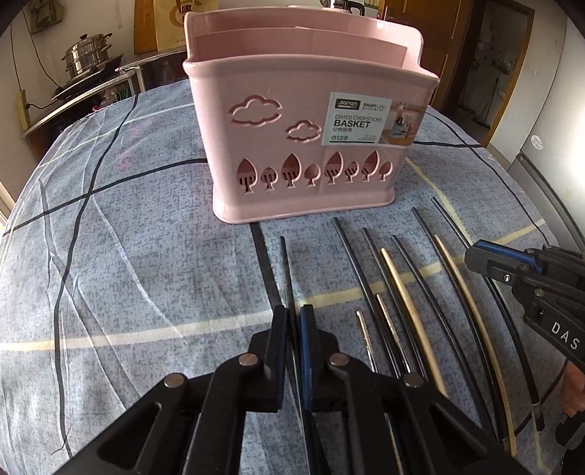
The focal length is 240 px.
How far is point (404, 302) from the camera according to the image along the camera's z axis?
13.2 centimetres

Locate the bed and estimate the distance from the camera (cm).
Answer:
(139,255), 14.0 cm

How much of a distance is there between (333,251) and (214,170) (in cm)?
9.0

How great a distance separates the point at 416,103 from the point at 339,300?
12.7 centimetres

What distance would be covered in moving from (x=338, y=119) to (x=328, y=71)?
0.030m

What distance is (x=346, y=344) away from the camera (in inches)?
4.61

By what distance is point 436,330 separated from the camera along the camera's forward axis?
0.399 ft

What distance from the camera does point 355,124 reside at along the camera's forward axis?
0.123m

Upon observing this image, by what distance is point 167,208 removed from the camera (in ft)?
0.553

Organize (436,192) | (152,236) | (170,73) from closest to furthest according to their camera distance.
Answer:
(152,236) → (436,192) → (170,73)

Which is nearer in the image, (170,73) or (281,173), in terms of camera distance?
(281,173)

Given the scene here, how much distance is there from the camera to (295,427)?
0.090 meters

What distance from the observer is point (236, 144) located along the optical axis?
0.398 feet

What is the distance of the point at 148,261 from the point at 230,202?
67 millimetres

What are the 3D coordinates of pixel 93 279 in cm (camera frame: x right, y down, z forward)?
(-14.1, 2.7, 12.5)

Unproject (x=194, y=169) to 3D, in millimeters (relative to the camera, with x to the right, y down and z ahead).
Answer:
(-87, -61, 196)

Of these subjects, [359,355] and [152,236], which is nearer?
[359,355]

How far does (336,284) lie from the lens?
0.138 metres
